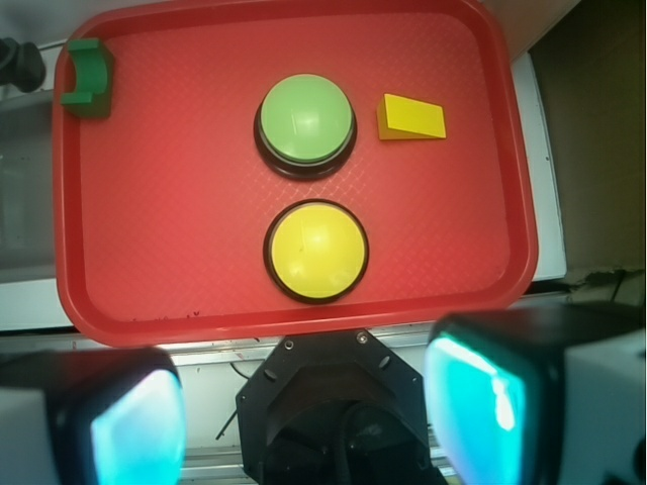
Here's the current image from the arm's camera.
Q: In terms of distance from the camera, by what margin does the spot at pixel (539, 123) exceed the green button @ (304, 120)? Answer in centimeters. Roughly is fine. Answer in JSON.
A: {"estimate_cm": 5}
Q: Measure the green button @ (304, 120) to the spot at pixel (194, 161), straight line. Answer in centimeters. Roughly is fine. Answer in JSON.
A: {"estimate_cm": 10}
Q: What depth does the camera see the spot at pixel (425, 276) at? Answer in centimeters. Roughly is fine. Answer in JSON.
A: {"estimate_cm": 29}
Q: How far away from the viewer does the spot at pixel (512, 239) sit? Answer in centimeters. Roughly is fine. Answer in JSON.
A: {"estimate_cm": 29}
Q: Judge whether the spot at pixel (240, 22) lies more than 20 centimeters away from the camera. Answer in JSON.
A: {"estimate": true}
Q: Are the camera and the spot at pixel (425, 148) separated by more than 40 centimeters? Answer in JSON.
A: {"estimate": false}
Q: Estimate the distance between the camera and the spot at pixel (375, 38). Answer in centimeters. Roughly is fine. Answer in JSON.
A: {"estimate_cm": 30}
